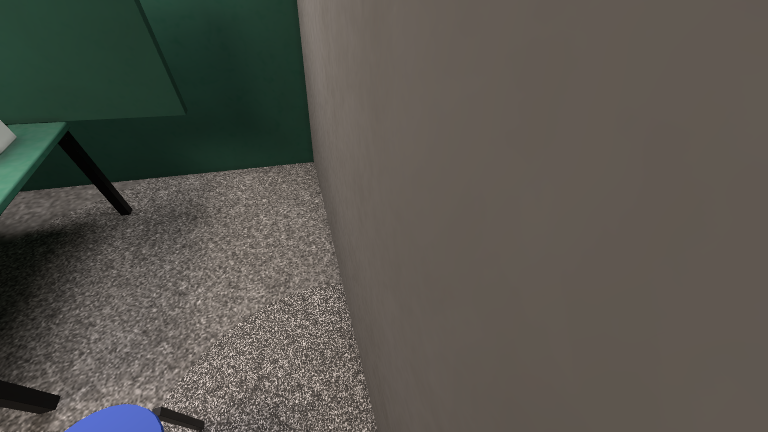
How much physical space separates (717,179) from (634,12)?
93mm

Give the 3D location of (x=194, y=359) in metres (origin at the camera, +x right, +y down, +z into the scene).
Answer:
(-1.042, 0.789, 1.515)

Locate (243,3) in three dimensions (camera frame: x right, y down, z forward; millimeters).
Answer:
(-901, -1362, 1767)

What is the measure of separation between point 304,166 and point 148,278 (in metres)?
1.50

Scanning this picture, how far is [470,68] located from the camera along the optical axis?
27.3cm

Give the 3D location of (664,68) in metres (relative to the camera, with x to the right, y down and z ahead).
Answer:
(0.138, -0.072, 0.135)

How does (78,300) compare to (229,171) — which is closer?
(78,300)

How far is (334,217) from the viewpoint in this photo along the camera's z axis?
173.8 cm

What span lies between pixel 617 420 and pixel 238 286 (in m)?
2.01

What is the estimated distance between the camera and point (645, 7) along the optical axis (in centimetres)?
13.8

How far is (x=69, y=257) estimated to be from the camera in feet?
6.05

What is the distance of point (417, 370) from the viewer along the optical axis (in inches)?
23.36

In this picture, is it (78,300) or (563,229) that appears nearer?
(563,229)

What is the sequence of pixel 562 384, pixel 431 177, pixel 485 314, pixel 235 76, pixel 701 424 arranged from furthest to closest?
1. pixel 235 76
2. pixel 431 177
3. pixel 485 314
4. pixel 562 384
5. pixel 701 424

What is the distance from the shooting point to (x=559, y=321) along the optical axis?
0.22 m

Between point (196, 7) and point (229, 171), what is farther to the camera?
point (229, 171)

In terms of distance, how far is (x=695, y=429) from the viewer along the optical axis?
0.479 ft

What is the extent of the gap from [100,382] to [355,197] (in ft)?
5.53

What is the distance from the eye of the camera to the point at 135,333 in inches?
61.95

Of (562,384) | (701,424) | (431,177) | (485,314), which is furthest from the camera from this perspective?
(431,177)

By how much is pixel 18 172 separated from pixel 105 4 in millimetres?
917

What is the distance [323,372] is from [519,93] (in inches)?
66.63

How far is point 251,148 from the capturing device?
8.172ft
